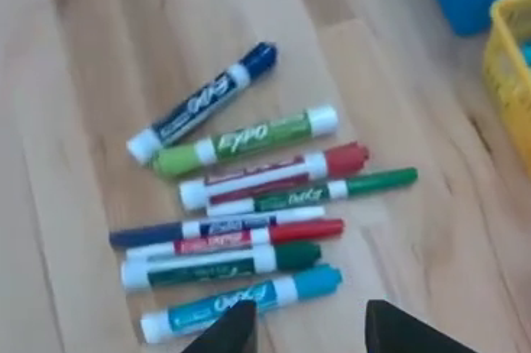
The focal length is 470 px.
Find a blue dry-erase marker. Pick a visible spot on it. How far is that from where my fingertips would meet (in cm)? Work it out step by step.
Where the fingertips would meet: at (312, 315), depth ≈ 10.9 cm
Blue dry-erase marker: at (233, 80), depth ≈ 31.2 cm
Forward = object depth - fingertip depth = 31.2 - 10.9 = 20.3 cm
Right of the fingertips ≈ -3.3 cm
Down from the fingertips ≈ -12.1 cm
Straight-line distance = √(forward² + right² + down²) = √(20.3² + (-3.3)² + (-12.1)²) = 23.9 cm
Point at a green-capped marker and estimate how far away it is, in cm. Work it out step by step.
Pixel: (353, 187)
Edge pixels: (207, 213), (416, 175)
Size in pixels = √((416 - 207)² + (213 - 175)²) = 212 px
Physical size ≈ 13.5 cm
Depth = focal length · physical size / size in pixels = 470 · 13.5 / 212 = 29.9 cm
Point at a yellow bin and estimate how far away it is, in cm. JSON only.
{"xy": [530, 13], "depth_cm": 28.7}
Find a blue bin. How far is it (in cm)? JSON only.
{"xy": [469, 2], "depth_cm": 29.6}
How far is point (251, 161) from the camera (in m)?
0.314
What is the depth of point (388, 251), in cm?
29.9
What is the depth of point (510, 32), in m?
0.295
